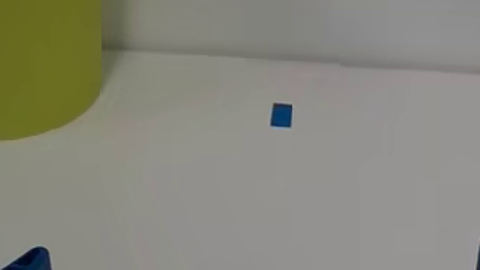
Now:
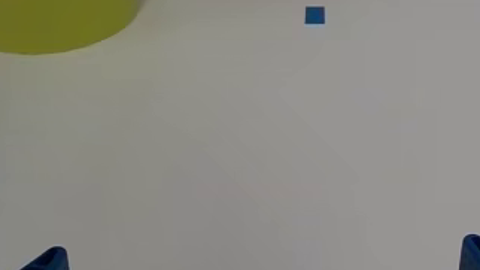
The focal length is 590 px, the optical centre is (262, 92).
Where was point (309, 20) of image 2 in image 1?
[275, 118]
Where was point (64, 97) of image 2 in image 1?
[8, 200]
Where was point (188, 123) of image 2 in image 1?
[133, 246]
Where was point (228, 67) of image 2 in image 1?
[184, 175]
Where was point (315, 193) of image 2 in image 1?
out of view
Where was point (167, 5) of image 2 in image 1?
[132, 87]
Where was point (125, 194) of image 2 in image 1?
out of view
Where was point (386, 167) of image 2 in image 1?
out of view
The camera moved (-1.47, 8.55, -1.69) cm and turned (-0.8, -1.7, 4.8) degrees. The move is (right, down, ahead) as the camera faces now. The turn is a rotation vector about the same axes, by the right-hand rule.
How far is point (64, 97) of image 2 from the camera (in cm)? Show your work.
Same point in image 1: (8, 200)
Lens distortion: small
Without the rotation = (8, 200) rotated by (0.8, 1.7, -4.8) degrees = (39, 210)
Parallax in y = 210 - 97 = 113 px
Pixels from centre = 210 - 92 = 118 px
Depth = (focal length * move down - pixels from centre * move ahead) / parallax = (590 * 8.55 - 118 * (-1.69)) / 113 = (5044.5 - (-199.42)) / 113 = 5243.92 / 113 = 46.4 cm
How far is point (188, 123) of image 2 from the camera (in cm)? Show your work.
Same point in image 1: (133, 246)
Lens distortion: small
Without the rotation = (133, 246) rotated by (0.8, 1.7, -4.8) degrees = (164, 246)
Parallax in y = 246 - 123 = 123 px
Pixels from centre = 246 - 92 = 154 px
Depth = (focal length * move down - pixels from centre * move ahead) / parallax = (590 * 8.55 - 154 * (-1.69)) / 123 = (5044.5 - (-260.26)) / 123 = 5304.76 / 123 = 43.1 cm
